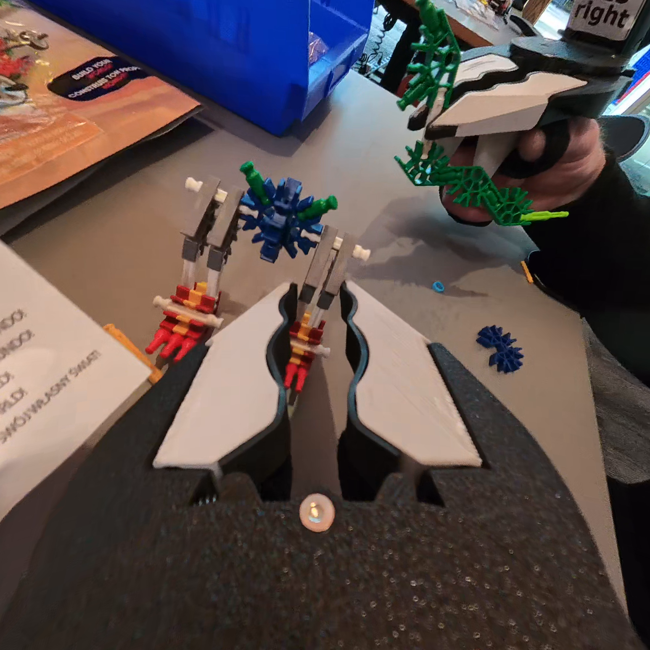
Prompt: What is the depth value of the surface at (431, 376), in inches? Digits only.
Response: 3.3

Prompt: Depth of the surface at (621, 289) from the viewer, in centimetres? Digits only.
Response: 28.4

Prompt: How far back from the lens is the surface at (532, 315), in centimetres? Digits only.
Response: 27.8

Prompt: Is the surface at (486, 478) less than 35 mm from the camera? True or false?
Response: false

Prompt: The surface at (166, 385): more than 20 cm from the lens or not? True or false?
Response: false

